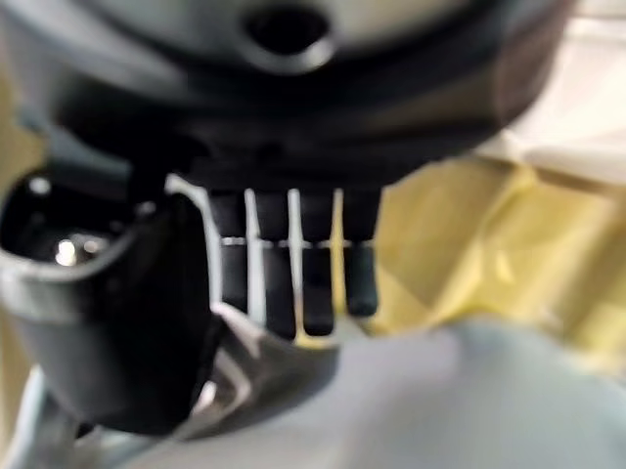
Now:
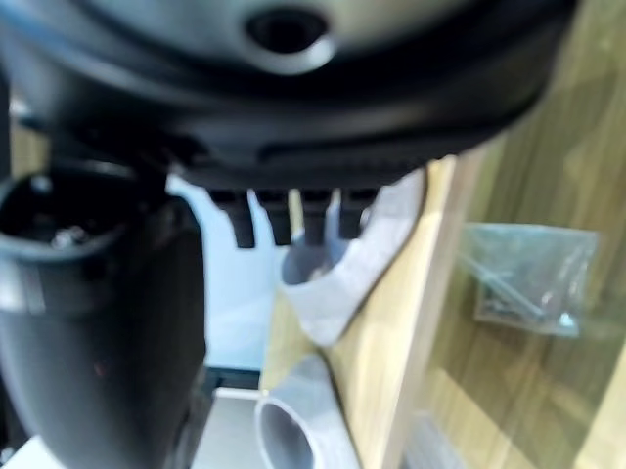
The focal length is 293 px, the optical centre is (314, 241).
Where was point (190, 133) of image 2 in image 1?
on the gripper
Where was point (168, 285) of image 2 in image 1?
on the gripper
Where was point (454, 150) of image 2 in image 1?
on the gripper
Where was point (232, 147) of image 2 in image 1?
on the gripper
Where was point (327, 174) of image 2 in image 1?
on the gripper
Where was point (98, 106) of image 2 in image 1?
on the gripper
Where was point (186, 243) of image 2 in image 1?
on the gripper
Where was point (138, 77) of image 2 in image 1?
on the gripper
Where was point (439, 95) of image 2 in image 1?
on the gripper
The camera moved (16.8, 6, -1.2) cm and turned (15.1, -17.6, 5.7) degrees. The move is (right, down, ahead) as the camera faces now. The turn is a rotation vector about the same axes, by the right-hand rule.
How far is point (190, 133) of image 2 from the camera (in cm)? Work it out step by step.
Match in image 1: it moves with the camera, so can't triangulate
Estimated depth ≈ 5.6 cm
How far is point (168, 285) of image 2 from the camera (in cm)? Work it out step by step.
Match in image 1: it moves with the camera, so can't triangulate
Estimated depth ≈ 7.4 cm
